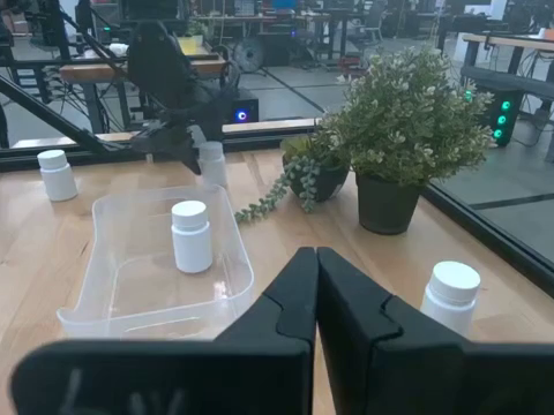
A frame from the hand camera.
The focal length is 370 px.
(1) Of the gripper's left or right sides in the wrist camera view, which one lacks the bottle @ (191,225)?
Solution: right
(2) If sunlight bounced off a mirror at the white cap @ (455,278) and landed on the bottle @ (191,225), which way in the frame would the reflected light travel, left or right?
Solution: left
